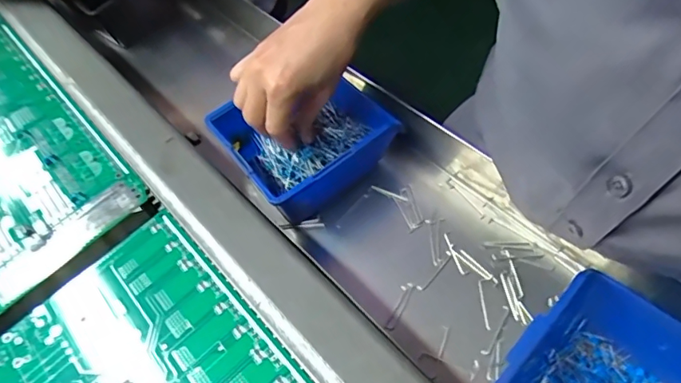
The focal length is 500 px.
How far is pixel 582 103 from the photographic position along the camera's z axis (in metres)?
0.242

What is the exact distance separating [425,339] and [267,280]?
0.124 meters

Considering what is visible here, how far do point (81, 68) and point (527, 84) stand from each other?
1.507 feet

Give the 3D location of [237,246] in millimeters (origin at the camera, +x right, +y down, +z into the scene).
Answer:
(-74, 40, 358)

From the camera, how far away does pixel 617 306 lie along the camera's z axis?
330 mm

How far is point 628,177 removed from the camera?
0.771ft

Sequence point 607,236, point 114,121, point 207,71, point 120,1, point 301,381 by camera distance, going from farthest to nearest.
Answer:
point 207,71 > point 120,1 > point 114,121 > point 301,381 > point 607,236

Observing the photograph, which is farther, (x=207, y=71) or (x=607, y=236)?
(x=207, y=71)

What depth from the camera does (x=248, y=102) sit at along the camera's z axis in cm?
38.5

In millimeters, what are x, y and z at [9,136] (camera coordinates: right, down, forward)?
(-326, -55, 489)

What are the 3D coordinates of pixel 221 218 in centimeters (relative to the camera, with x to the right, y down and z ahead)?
(-9.0, 2.0, 37.6)

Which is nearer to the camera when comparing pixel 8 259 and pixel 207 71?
pixel 8 259

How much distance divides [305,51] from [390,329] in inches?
8.33

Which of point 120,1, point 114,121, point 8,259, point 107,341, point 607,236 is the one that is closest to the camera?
point 607,236

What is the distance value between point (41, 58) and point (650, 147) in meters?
0.571

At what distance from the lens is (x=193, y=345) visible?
1.116ft

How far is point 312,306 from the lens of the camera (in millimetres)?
330

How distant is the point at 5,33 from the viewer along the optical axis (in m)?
0.593

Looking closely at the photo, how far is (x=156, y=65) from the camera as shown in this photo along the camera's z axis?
0.627 m

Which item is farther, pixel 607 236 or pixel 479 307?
pixel 479 307

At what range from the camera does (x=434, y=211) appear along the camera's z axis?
42.4 centimetres

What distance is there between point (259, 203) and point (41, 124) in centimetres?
23.4

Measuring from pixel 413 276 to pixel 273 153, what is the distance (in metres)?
0.156
